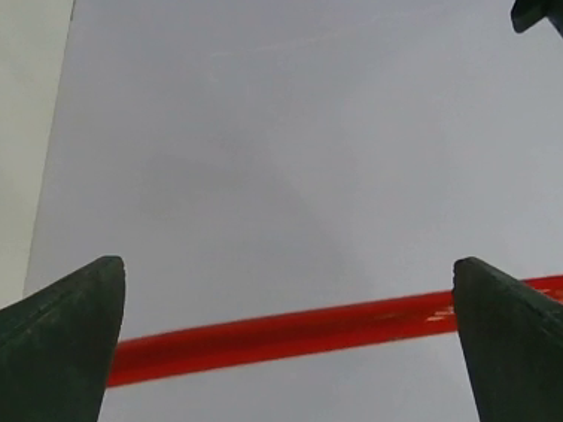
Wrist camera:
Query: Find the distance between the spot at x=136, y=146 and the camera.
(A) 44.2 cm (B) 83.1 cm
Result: B
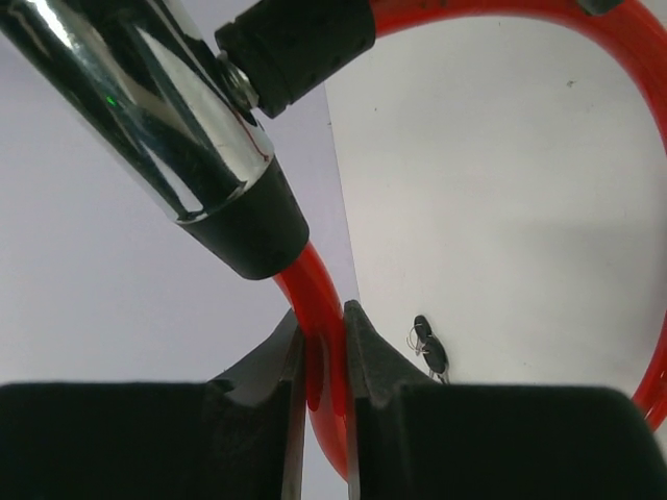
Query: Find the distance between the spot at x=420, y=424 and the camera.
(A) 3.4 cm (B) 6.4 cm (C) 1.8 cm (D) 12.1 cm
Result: A
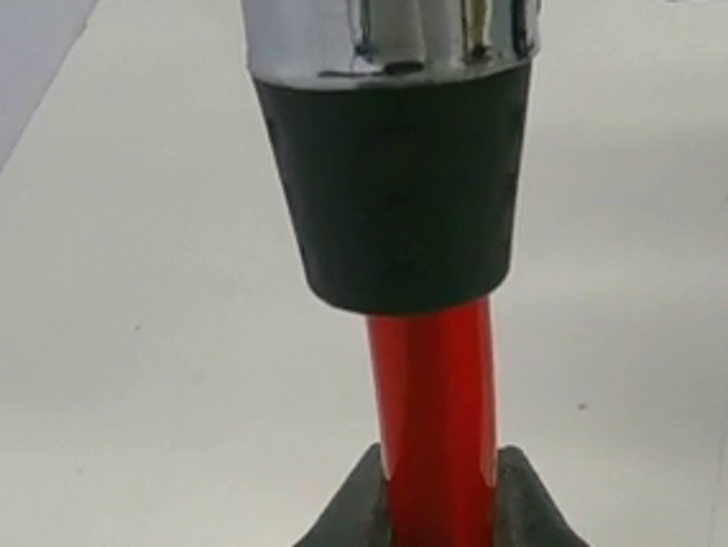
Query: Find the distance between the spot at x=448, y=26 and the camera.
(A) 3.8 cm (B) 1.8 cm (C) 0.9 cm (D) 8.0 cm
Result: D
